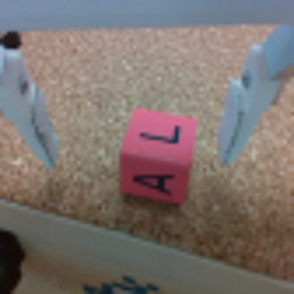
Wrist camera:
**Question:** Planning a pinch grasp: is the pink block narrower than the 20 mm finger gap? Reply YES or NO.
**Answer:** NO

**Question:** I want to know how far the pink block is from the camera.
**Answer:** 180 mm

